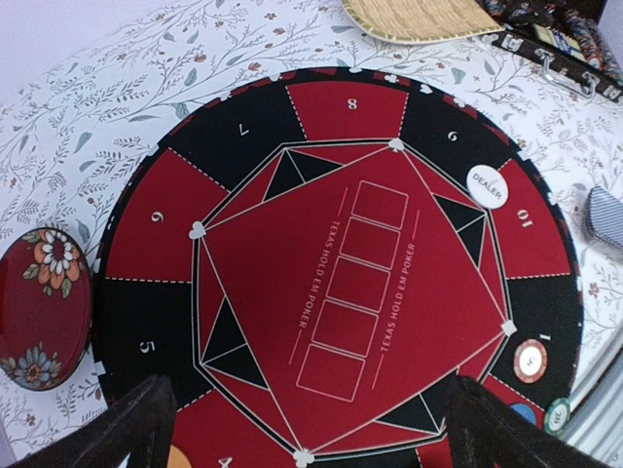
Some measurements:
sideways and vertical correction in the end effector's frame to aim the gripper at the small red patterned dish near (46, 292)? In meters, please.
0.256 left, then 0.075 down
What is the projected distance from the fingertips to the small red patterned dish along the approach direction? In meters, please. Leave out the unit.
0.135
